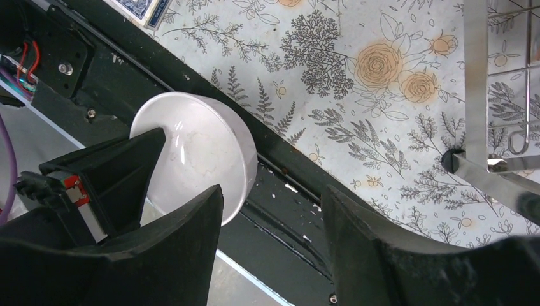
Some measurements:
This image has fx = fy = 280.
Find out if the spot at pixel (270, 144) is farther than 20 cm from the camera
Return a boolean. True
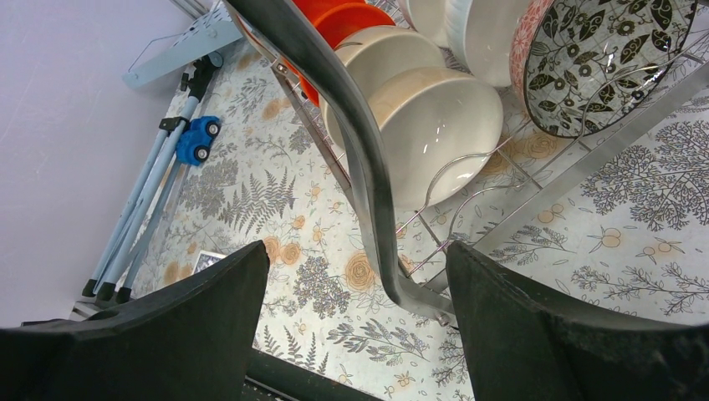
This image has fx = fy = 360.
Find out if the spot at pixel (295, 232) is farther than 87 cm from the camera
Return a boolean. False
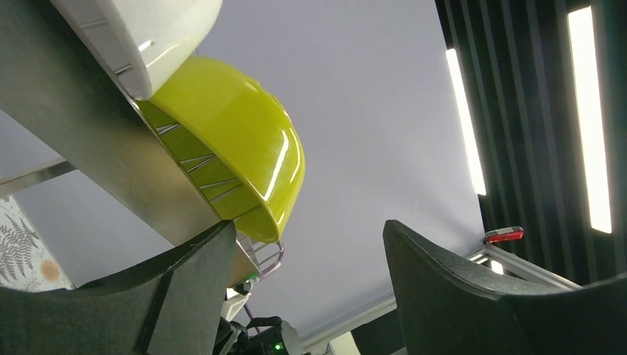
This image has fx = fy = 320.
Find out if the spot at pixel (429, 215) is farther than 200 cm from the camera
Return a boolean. False
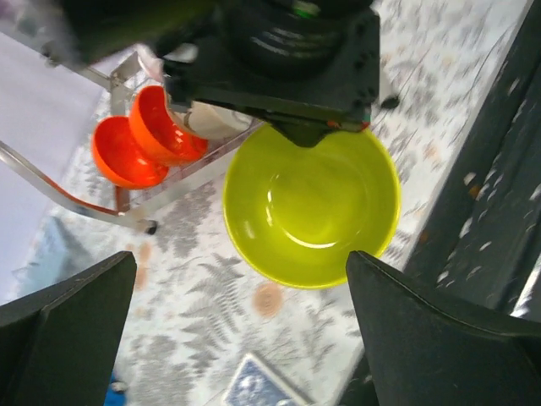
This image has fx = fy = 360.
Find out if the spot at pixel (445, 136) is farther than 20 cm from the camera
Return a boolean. True
